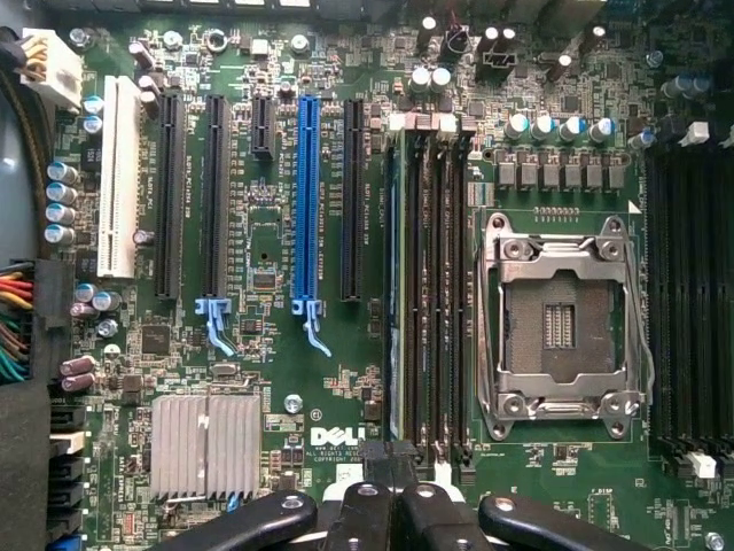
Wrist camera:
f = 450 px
- What's the camera's distance to the spot at pixel [591, 318], in cm? Leave out the unit.
= 21.0
- distance camera the socket at [559, 327]
Give it in cm. Leave out the unit.
= 20.9
- Find the distance between the spot at pixel [660, 336] and the camera. Give it in cm. Leave out the unit.
= 20.9
- From this vantage point, how far off is the ram at [399, 276], in cm? Leave out the unit.
= 18.9
- Taking 27 centimetres as the threshold, is the spot at pixel [278, 202] beyond it from the camera?
= No.
- Could you estimate how far the spot at pixel [663, 209] is from the camera, in cm? Leave out the unit.
= 21.4
